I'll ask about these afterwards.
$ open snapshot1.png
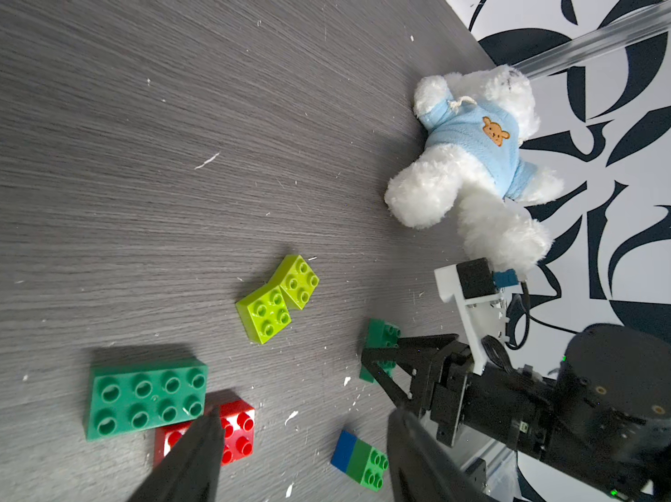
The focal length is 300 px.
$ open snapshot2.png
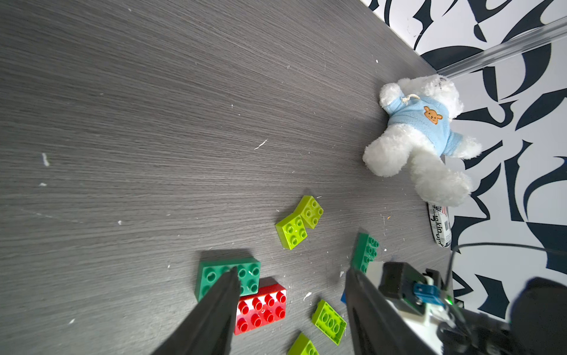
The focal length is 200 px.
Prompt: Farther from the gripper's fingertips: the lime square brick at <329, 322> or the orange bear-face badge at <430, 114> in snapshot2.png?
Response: orange bear-face badge

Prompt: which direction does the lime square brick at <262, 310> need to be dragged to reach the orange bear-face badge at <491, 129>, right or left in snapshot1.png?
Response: right

